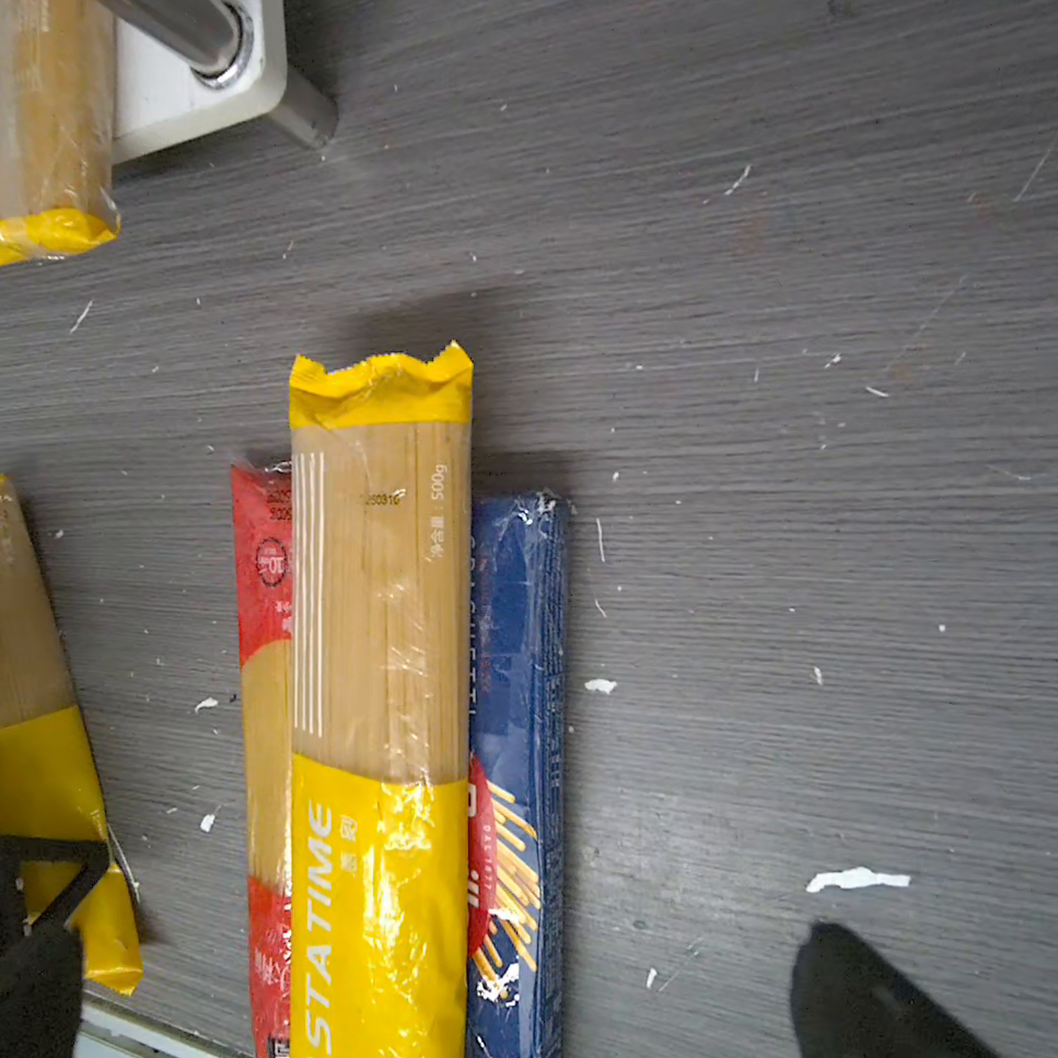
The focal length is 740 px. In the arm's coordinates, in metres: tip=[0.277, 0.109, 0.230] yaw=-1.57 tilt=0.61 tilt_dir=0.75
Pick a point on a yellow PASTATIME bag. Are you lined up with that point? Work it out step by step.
Yellow PASTATIME bag: pixel (378, 416)
Spot straight below the gripper: (701, 659)
Error right in the image ≈ -0.116 m
Error up in the image ≈ 0.089 m
Image right, in the arm's axes = (cos(yaw), sin(yaw)) = (cos(-1.57), sin(-1.57)) = (0.001, -1.000)
Image up, in the arm's axes = (-sin(yaw), cos(yaw)) = (1.000, 0.001)
Move = error right × image right + error up × image up = -0.116 × (0.001, -1.000) + 0.089 × (1.000, 0.001) = (0.089, 0.116) m
New position = tip + move = (0.277, 0.109) + (0.089, 0.116) = (0.366, 0.225) m
Length of the move = √(0.089² + 0.116²) = 0.146 m
Lined up (within 0.02 m)? 0.146 ≥ 0.02, so no
